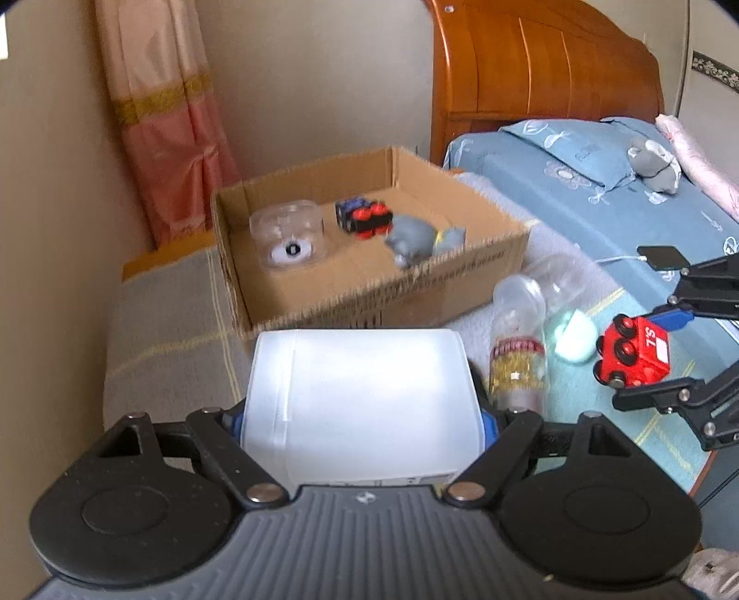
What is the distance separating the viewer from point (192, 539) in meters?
0.04

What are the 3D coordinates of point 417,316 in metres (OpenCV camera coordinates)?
(0.041, 0.006, 0.273)

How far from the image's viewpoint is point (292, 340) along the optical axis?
13.0 cm

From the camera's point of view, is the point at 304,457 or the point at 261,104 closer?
the point at 304,457

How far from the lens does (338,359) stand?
125 mm

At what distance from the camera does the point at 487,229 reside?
1.085 ft

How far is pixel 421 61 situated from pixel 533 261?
1004mm

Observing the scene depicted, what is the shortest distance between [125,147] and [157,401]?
63.7 cm

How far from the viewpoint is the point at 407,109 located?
3.564ft

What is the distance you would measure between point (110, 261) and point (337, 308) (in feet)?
1.55

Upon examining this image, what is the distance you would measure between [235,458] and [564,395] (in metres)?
0.27

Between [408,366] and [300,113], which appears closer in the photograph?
[408,366]

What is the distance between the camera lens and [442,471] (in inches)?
4.00

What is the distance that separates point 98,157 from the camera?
1.440 ft

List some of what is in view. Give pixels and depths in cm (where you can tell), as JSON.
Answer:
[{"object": "white translucent plastic box", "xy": [360, 397], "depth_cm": 11.5}, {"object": "clear round case", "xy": [289, 236]}, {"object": "cardboard box", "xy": [370, 305], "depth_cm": 23.8}, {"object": "clear jar", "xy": [554, 277]}, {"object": "pale green case", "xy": [573, 337], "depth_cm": 26.3}, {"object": "bed", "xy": [601, 194], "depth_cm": 73.9}]

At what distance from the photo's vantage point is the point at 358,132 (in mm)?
1089

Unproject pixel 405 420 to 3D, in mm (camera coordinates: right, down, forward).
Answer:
(13, 37, 111)

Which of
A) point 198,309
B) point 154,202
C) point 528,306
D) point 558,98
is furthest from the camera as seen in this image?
point 558,98
